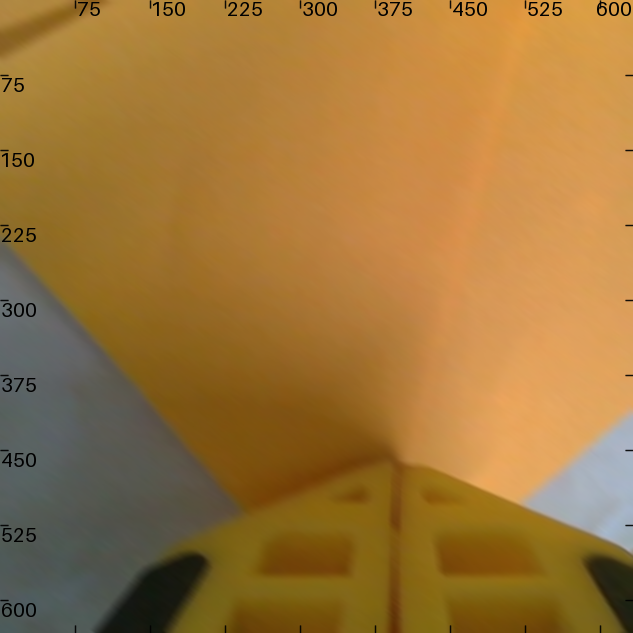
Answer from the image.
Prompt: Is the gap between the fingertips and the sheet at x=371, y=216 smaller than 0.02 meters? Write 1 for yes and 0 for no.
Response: 0

